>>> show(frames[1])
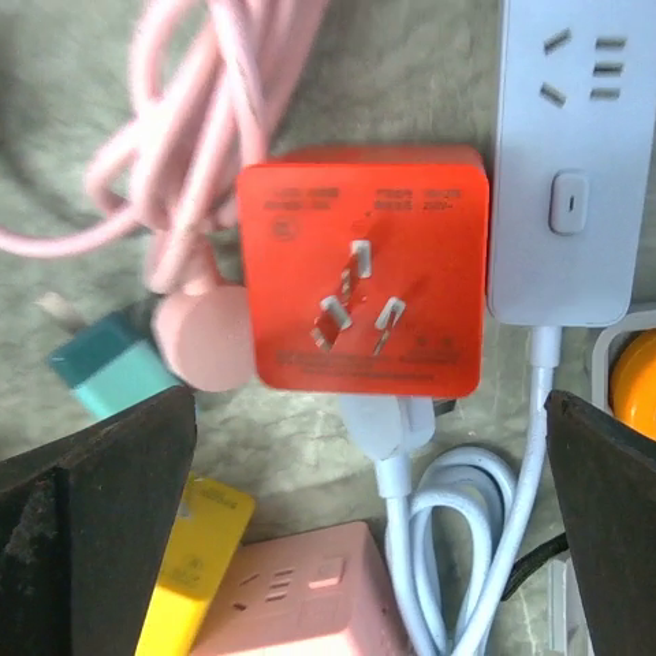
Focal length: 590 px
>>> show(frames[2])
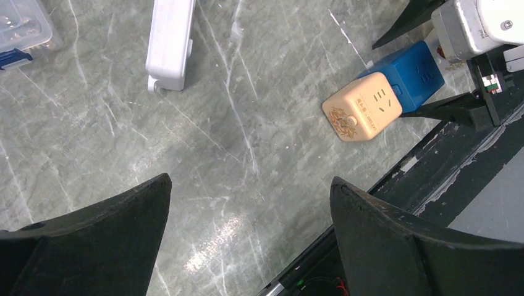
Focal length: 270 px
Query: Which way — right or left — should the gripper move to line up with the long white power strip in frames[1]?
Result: right
